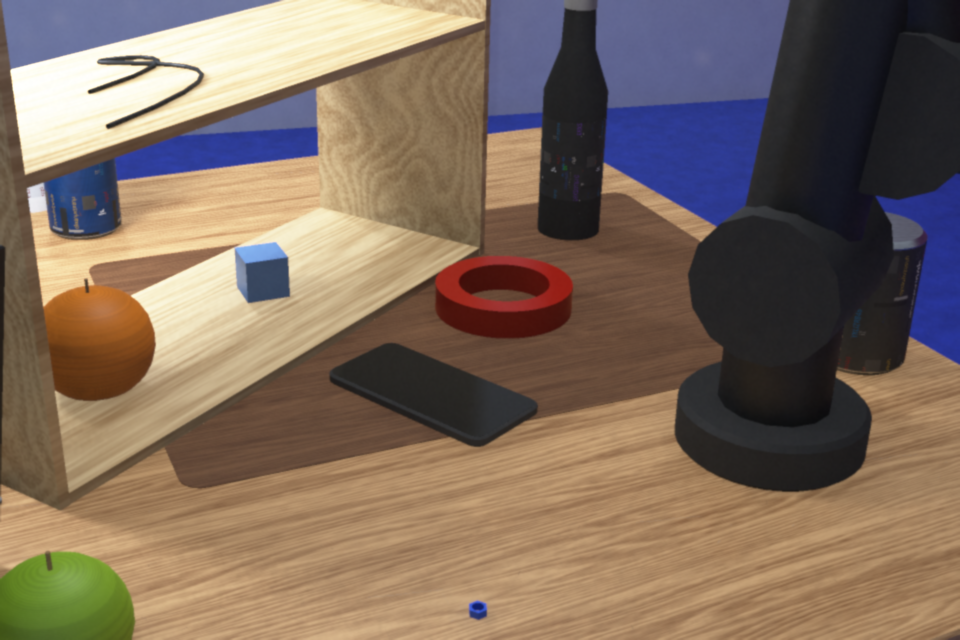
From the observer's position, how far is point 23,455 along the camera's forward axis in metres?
0.791

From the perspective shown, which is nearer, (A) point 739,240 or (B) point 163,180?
(A) point 739,240

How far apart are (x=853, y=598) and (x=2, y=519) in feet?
1.674

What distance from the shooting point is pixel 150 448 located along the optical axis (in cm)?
85.0

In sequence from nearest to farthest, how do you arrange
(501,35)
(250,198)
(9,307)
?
1. (9,307)
2. (250,198)
3. (501,35)

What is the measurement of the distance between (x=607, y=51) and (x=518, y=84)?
34.3 cm

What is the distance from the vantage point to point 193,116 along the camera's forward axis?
811 mm

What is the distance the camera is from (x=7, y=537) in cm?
76.6

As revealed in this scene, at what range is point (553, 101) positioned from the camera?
1166mm

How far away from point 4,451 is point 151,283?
324 millimetres

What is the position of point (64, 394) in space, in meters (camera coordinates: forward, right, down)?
(0.878, -0.286, 0.051)

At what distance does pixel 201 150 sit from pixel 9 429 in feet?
11.122

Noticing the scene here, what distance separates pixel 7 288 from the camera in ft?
2.418

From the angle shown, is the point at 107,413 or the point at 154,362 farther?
the point at 154,362

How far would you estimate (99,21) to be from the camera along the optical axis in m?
3.982

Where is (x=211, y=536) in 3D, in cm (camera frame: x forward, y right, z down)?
(77.2, -16.2, 13.1)

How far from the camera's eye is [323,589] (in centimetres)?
72.8
